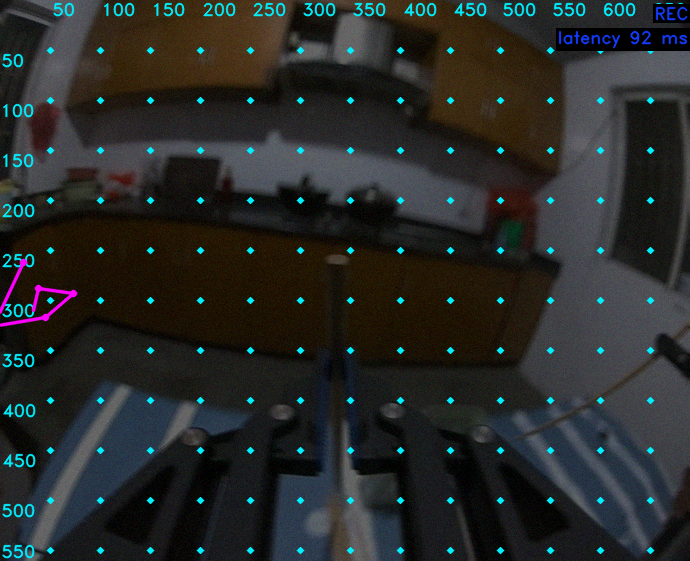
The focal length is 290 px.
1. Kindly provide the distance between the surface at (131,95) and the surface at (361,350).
2.17 meters
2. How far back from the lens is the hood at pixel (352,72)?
1.22 meters
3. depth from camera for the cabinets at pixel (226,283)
1.38 meters
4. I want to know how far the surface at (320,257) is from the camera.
1.40 meters
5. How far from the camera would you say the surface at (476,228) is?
2.04 meters
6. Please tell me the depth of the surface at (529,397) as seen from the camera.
1.53 meters
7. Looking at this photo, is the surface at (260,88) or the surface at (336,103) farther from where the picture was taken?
the surface at (336,103)
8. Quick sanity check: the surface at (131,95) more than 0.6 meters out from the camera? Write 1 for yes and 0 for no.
1
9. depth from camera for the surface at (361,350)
1.62 meters
